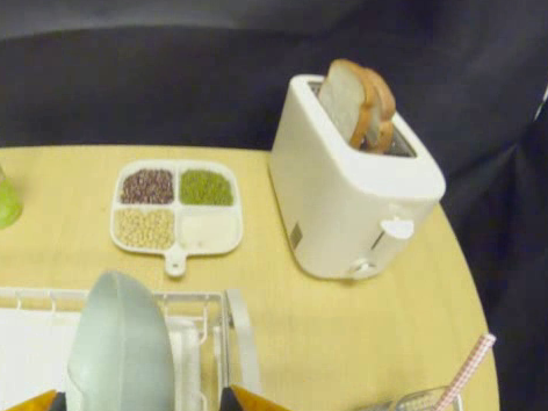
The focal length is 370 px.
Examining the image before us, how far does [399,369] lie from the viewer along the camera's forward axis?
0.40 metres

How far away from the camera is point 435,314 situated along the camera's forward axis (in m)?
0.48

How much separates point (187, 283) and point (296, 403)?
0.20 metres

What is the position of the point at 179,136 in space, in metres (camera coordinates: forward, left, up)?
(0.659, 0.165, 0.147)

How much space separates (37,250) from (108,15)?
16.30 inches

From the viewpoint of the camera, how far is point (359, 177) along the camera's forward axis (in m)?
0.36

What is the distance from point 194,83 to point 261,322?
438mm

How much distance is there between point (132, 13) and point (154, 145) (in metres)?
0.29

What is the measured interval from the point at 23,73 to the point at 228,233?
0.45 metres

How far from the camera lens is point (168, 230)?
454mm

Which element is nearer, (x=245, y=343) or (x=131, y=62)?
(x=245, y=343)

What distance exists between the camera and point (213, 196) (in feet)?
1.71

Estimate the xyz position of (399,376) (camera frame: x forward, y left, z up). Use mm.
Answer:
(392, -171, -220)

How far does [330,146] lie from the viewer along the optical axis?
39.4 cm

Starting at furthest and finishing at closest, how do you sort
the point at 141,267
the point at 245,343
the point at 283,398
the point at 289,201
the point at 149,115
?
the point at 149,115
the point at 289,201
the point at 141,267
the point at 283,398
the point at 245,343

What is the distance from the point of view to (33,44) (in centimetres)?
45.4

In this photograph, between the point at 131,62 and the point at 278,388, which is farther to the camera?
the point at 131,62

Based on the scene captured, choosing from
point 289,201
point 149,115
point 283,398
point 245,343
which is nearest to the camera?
point 245,343

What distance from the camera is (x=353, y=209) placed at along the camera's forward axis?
0.37 m

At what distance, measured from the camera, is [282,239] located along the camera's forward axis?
50.7 cm

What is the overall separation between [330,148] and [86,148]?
1.346 ft

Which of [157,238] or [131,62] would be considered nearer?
[157,238]

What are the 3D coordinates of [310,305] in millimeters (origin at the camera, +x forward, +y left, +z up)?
(437, -49, -134)
